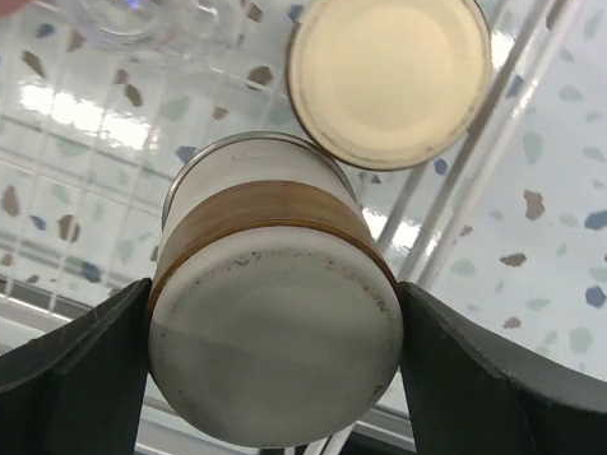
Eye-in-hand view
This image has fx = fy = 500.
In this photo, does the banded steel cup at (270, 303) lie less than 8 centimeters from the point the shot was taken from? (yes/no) No.
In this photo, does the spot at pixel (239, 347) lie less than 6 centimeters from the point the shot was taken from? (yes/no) No.
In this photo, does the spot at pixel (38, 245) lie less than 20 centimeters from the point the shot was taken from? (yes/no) No.
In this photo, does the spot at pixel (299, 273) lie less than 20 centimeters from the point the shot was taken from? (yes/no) Yes.
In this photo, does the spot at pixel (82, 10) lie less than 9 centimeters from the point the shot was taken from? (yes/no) No.
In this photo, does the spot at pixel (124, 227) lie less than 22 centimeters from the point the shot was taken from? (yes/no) No.
